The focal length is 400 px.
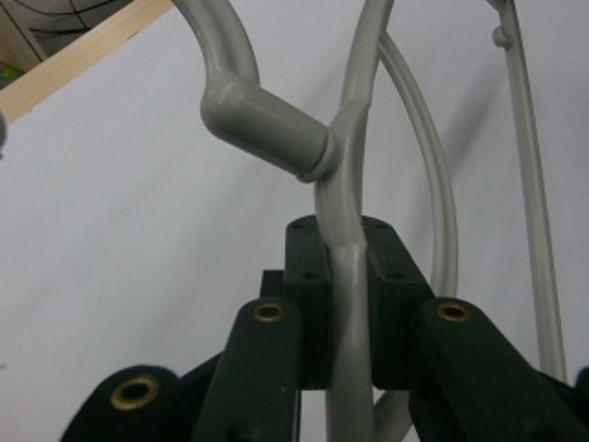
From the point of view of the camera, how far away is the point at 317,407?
19.0 centimetres

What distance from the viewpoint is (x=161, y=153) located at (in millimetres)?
298

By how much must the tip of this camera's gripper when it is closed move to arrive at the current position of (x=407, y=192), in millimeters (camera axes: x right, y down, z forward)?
(60, -25, 142)

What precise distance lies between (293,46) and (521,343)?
0.294m

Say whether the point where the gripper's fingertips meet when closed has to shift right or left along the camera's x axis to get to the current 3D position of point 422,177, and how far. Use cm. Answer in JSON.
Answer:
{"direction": "right", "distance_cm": 7.1}

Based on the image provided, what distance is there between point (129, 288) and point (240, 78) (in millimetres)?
202

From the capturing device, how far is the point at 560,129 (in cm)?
27.0

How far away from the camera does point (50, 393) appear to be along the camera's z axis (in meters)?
0.208

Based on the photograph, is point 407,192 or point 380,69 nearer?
point 407,192

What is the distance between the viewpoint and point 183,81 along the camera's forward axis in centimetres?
34.6

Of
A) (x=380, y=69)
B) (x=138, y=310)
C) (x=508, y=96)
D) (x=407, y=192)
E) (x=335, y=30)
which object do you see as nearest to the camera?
(x=138, y=310)

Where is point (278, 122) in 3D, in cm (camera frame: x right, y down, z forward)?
(-0.3, -1.7, 6.9)

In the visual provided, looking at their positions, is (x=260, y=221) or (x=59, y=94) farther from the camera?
(x=59, y=94)

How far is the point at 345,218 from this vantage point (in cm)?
7.8

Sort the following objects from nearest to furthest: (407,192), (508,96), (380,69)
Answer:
(407,192) < (508,96) < (380,69)

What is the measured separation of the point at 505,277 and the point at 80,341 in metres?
0.238

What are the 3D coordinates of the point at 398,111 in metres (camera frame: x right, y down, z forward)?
(0.078, -0.082, 0.297)

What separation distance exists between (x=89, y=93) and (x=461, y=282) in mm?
336

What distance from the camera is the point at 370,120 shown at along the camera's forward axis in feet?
0.964

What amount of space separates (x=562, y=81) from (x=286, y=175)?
223 millimetres

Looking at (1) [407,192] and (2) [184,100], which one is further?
(2) [184,100]

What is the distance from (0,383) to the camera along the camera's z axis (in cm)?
21.3

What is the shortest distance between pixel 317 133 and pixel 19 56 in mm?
1734

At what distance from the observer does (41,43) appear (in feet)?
4.817

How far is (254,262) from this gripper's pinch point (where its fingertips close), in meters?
0.132

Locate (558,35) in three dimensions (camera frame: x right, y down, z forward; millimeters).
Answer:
(222, -156, 327)

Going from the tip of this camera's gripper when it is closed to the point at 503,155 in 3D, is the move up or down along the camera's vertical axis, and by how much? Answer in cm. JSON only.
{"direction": "up", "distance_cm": 5.0}
